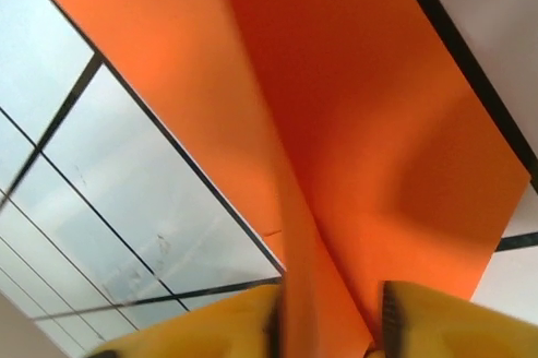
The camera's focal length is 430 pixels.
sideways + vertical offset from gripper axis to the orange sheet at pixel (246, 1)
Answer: left 0.8 inches, up 2.3 inches
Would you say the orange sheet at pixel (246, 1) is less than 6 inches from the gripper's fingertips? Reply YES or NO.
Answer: YES
